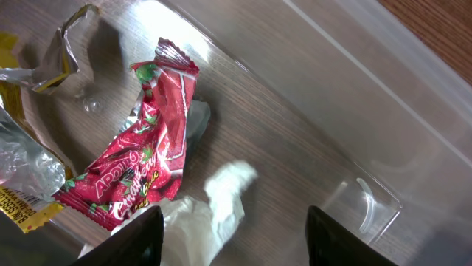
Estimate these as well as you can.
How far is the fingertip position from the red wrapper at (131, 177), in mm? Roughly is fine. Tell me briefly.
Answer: approx 75 millimetres
